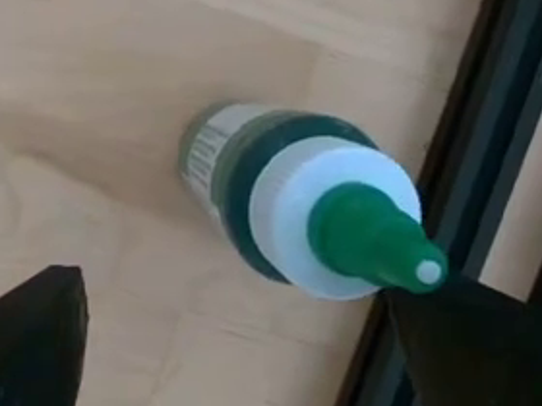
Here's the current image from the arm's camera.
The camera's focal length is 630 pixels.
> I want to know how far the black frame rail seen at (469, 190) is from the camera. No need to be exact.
20 centimetres
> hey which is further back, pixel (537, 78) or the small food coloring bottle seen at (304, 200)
Pixel (537, 78)
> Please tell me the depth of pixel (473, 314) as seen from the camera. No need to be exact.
9 centimetres
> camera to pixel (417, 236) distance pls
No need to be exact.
9 centimetres
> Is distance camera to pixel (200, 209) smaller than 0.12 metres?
No
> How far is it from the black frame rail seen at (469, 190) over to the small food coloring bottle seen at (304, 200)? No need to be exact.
11 centimetres
